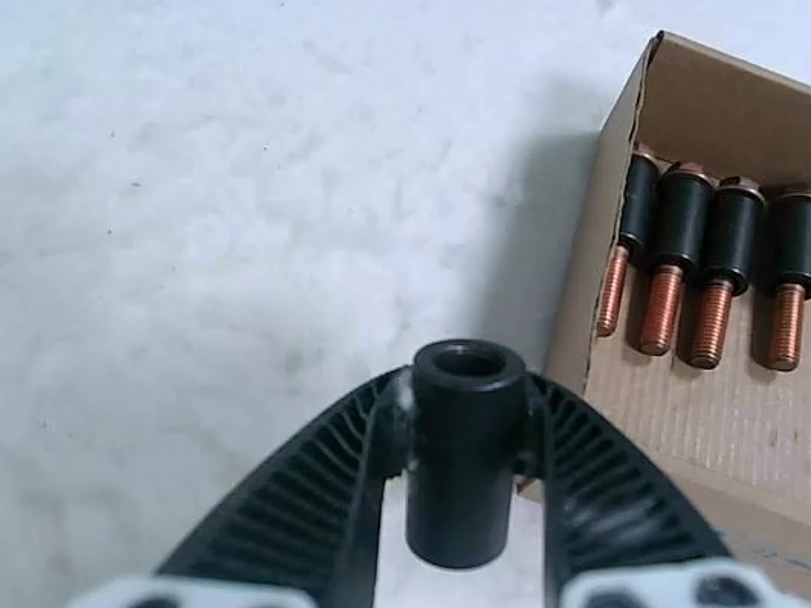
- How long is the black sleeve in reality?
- approx. 44 millimetres
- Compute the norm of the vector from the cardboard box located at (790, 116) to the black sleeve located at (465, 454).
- approx. 176 millimetres
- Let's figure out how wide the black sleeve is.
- approx. 21 millimetres
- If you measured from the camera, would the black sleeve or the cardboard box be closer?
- the black sleeve
